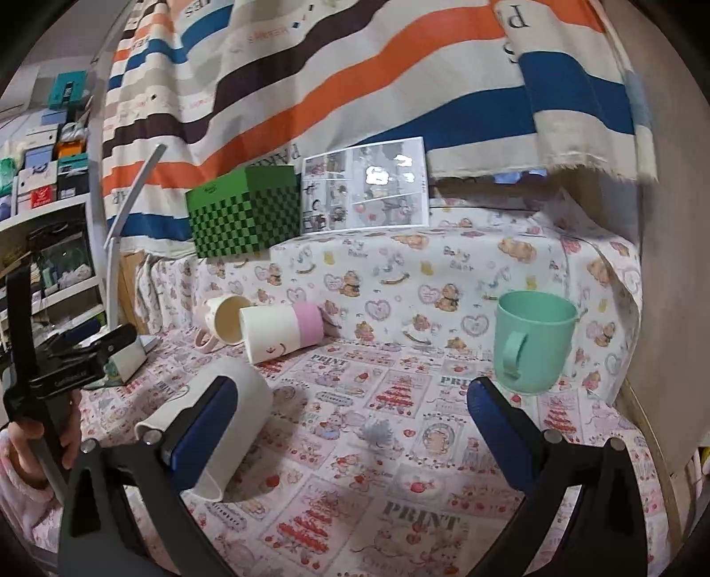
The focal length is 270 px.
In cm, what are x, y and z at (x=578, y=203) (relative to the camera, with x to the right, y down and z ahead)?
(34.5, -14.7, 29.0)

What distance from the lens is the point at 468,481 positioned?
0.156 meters

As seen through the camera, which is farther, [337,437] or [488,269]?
[488,269]

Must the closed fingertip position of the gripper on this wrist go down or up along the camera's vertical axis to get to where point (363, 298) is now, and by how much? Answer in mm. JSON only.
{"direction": "up", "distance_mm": 39}

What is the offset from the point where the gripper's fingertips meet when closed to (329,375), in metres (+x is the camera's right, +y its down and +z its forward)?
(-0.030, 0.055, 0.193)

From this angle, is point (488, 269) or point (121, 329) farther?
point (488, 269)

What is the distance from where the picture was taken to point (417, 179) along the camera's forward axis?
15.59 inches

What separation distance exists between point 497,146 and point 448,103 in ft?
0.303

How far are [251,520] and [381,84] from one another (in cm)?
57.4

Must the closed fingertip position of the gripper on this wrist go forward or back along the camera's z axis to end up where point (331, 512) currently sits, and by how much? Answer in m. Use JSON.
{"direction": "forward", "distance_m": 0.019}

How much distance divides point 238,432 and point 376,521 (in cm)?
12.1

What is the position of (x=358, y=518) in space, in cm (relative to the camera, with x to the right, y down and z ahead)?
(0.4, 14.9, 14.2)

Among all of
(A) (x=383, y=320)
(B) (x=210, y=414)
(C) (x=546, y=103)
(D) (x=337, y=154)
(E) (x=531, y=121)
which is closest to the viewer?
(B) (x=210, y=414)

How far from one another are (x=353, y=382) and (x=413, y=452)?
12.1cm

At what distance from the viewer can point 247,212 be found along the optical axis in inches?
14.56

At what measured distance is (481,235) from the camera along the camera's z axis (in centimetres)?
29.2

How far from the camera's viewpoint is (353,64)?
0.338 m

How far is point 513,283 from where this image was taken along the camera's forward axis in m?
0.278

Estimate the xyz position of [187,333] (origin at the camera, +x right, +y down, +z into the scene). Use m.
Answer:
(-0.340, 0.071, 0.483)

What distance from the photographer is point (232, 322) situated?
1.358ft

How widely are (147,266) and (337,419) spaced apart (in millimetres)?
663

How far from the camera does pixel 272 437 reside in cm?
22.5

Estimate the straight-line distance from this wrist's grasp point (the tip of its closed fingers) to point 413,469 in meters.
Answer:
0.117

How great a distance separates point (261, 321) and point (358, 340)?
0.472ft

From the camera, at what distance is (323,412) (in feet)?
0.845

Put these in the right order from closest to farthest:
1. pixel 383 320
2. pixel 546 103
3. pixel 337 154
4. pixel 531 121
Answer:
pixel 546 103
pixel 531 121
pixel 383 320
pixel 337 154

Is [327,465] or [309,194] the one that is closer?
[327,465]
